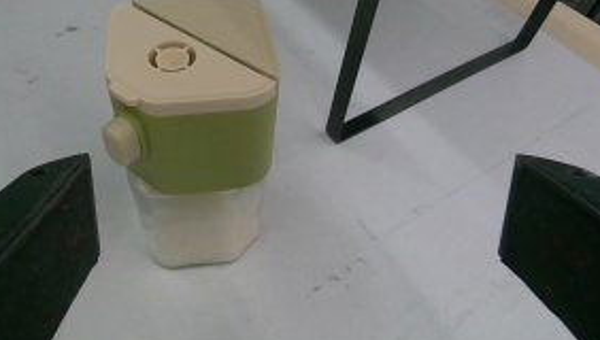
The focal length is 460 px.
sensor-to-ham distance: not visible
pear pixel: not in this picture
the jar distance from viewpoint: 15.4 cm
